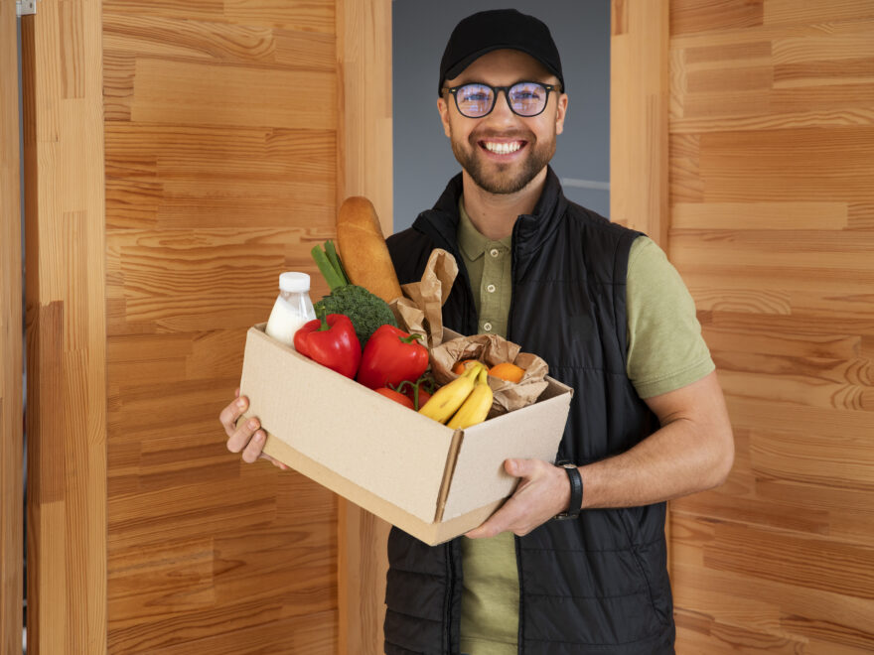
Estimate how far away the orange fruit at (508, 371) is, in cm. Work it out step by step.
Edges: (489, 368), (524, 376)
Actual span: about 4.7 cm
Span in the image = sqrt((524 - 489)^2 + (376 - 368)^2) = 36 px
Focal length: about 880 px
Depth = focal length * actual span / span in the image = 880 * 4.7 / 36 = 114.9 cm
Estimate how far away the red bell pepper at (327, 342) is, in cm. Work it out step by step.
Edges: (293, 345), (361, 345)
Actual span: about 8.9 cm
Span in the image = 361 - 293 = 68 px
Depth = focal length * actual span / span in the image = 880 * 8.9 / 68 = 115.2 cm
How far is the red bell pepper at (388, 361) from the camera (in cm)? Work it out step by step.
Edges: (360, 359), (428, 359)
Actual span: about 9.0 cm
Span in the image = 428 - 360 = 68 px
Depth = focal length * actual span / span in the image = 880 * 9.0 / 68 = 116.5 cm
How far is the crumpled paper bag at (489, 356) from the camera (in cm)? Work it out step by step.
Edges: (444, 329), (544, 390)
Actual span: about 16.1 cm
Span in the image = sqrt((544 - 444)^2 + (390 - 329)^2) = 117 px
Depth = focal length * actual span / span in the image = 880 * 16.1 / 117 = 121.1 cm
